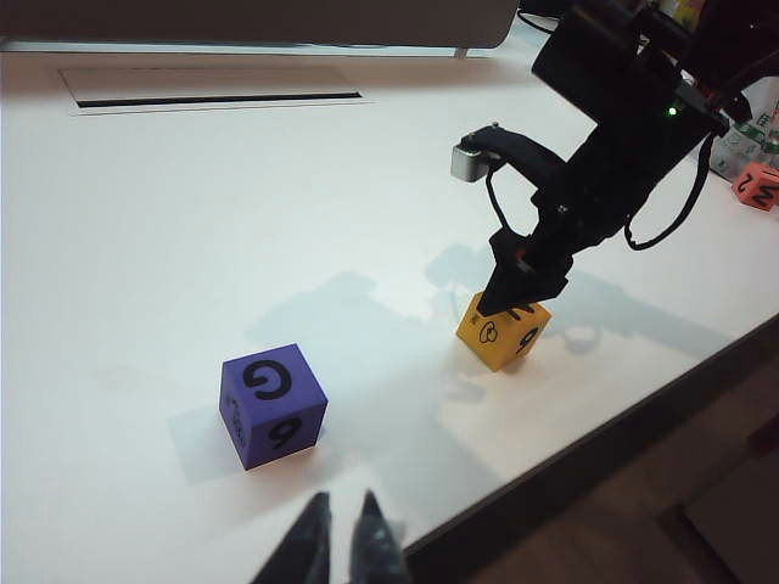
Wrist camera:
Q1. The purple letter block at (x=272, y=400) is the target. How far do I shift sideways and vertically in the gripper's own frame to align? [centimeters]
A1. Move the gripper 7.0 centimeters to the left and 14.0 centimeters down.

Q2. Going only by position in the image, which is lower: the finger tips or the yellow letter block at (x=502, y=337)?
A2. In the image, the finger tips appear lower than the yellow letter block at (x=502, y=337).

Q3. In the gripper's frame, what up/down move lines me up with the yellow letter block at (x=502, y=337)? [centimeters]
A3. The up/down move of the end effector in its own frame that lines it up with the yellow letter block at (x=502, y=337) is 17.4 centimeters down.

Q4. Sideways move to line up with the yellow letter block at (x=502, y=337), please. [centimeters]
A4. Best guess: 9.1 centimeters to the right.

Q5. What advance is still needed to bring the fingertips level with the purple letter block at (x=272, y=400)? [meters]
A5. 0.196 meters more.

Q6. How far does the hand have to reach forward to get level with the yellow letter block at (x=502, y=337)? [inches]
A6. The yellow letter block at (x=502, y=337): 12.5 inches.

